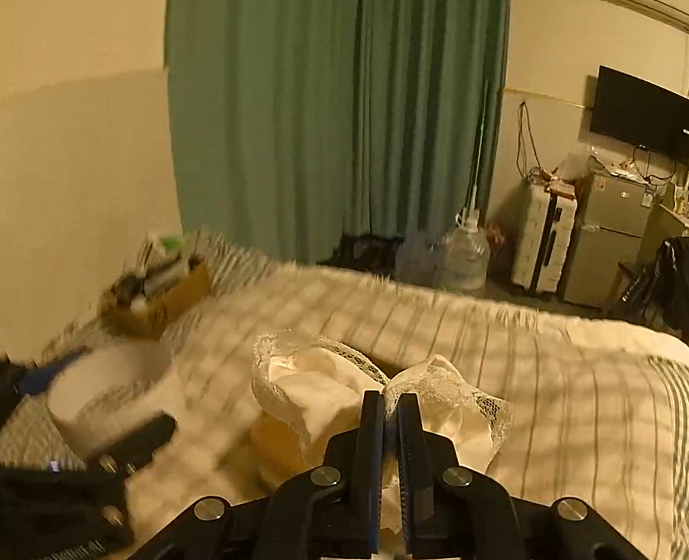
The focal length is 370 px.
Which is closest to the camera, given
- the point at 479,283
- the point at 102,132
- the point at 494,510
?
the point at 494,510

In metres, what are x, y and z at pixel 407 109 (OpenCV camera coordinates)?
(0.378, -1.112, 2.223)

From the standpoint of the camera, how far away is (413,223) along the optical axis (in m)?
2.538

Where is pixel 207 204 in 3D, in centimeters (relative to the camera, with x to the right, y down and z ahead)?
(-47.6, -26.4, 122.2)

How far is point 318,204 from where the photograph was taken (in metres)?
2.102

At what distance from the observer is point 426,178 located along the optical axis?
237.4 centimetres

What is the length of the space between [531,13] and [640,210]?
1.343 m

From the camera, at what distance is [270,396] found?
0.134 metres

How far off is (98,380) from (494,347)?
0.569 m

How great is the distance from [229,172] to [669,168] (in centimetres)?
247.1

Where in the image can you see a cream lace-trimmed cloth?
[323, 390]

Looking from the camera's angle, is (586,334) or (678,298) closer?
(586,334)

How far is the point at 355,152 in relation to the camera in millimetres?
2402

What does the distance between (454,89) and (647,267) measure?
157.2cm

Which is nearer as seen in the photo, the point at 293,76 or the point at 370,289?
the point at 370,289

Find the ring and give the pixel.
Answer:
[105,390]

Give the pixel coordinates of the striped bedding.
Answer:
(601,384)

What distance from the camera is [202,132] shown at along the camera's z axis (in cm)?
109.9

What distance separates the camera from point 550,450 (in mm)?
386

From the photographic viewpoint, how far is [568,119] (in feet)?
5.919
